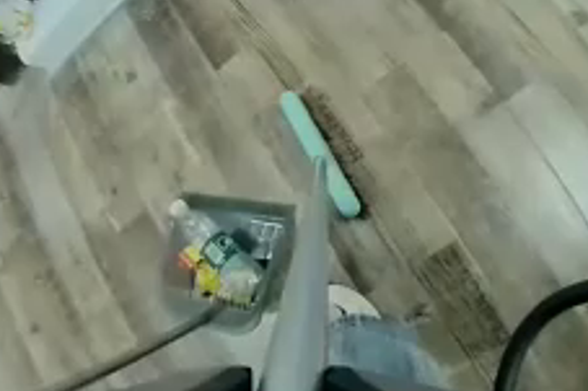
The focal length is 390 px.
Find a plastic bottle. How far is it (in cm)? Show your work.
Pixel: (221, 262)
Edge pixels: (171, 219), (253, 301)
Span in the image = √((253 − 171)² + (301 − 219)²) = 116 px
Real span ≈ 23.9 cm
Depth = focal length × real span ÷ span in the image = 390 × 23.9 ÷ 116 = 80.4 cm
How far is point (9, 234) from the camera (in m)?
0.955
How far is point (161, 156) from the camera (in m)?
0.808
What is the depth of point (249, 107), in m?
0.753
